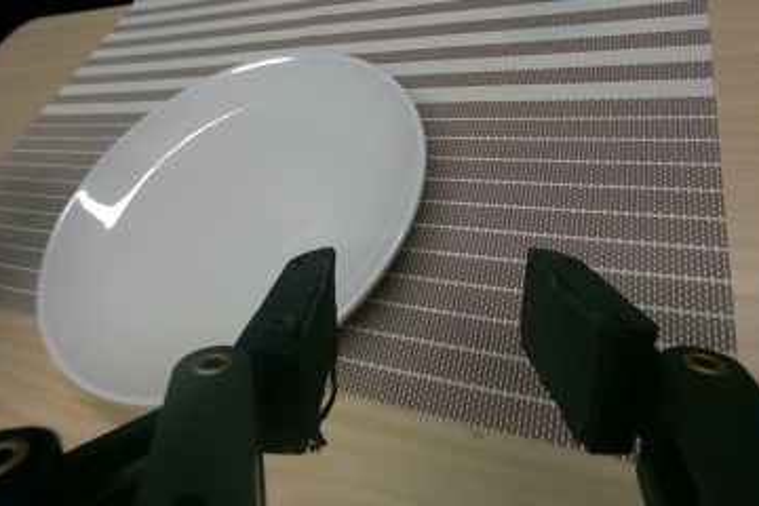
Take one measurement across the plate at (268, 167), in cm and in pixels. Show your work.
Actual span ≈ 19.6 cm
Opposite edges: (38, 309), (420, 130)
Span in the image = sqrt((420 - 38)^2 + (309 - 130)^2) = 422 px
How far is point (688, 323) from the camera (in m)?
0.148
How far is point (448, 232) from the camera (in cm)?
19.2
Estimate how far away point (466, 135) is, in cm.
21.8
